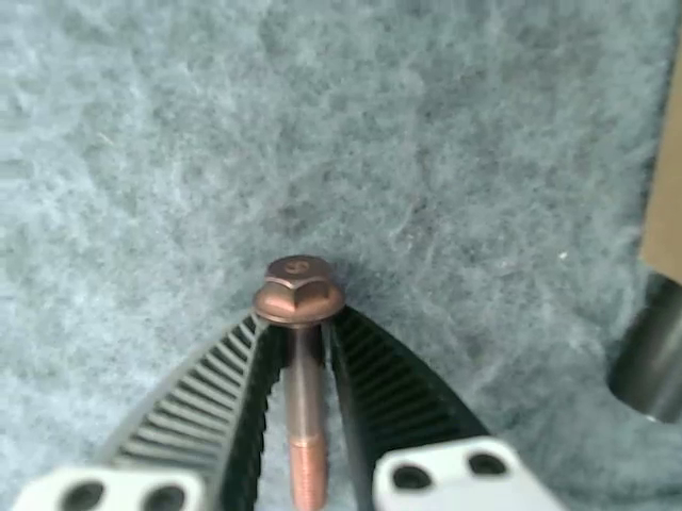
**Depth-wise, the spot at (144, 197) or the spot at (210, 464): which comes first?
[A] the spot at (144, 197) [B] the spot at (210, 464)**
[B] the spot at (210, 464)

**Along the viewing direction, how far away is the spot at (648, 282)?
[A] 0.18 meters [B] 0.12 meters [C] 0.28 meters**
[B] 0.12 meters

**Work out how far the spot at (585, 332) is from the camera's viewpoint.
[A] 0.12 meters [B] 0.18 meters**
[A] 0.12 meters

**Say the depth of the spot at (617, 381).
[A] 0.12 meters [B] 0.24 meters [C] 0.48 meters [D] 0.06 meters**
[A] 0.12 meters

